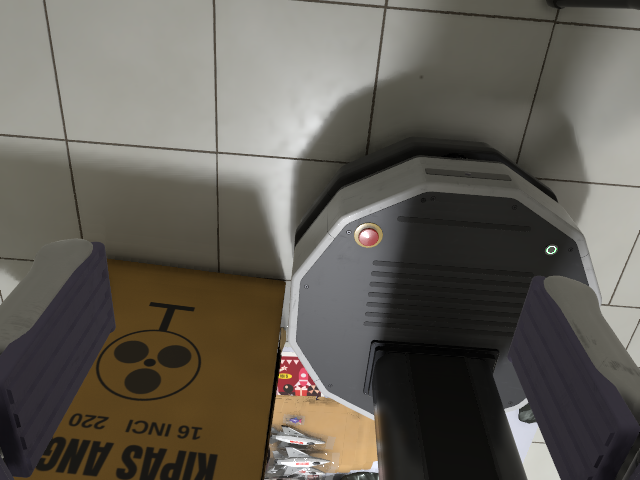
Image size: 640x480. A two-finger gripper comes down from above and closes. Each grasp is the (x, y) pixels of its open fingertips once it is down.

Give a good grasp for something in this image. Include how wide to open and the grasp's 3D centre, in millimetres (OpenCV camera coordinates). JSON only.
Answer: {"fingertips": [[356, 246], [380, 226]], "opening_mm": 53, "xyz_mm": [80, -6, 942]}

